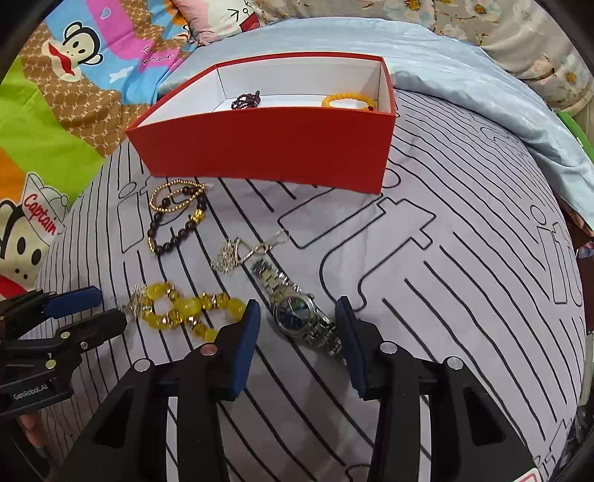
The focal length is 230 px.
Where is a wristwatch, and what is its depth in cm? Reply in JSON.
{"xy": [300, 318], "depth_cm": 11.6}
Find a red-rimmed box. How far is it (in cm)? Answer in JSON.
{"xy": [293, 139], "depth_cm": 13.4}
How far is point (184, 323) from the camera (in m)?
0.128
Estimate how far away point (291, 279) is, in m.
0.137
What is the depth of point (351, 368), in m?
0.080
